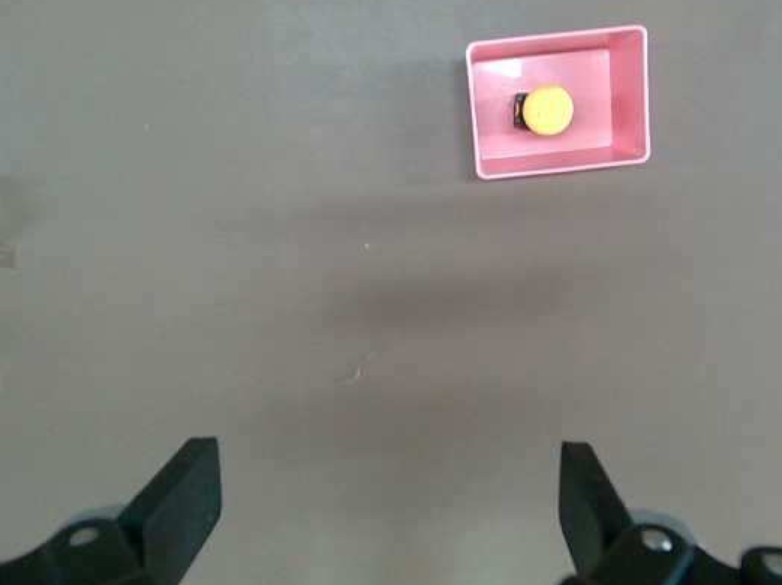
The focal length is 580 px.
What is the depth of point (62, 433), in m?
0.588
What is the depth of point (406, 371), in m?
0.585
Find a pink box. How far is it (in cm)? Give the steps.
Pixel: (598, 65)
Edge pixels: (472, 111), (648, 93)
Size in the image = √((648 − 472)² + (111 − 93)²) = 177 px
Actual size ≈ 15.2 cm
Distance = focal length × actual size / size in the image = 580 × 15.2 / 177 = 49.8 cm
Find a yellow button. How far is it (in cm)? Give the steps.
Pixel: (547, 105)
Edge pixels: (523, 110), (573, 110)
Size in the image = 573 − 523 = 50 px
Actual size ≈ 3.9 cm
Distance = focal length × actual size / size in the image = 580 × 3.9 / 50 = 45.2 cm
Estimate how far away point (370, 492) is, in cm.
61.3
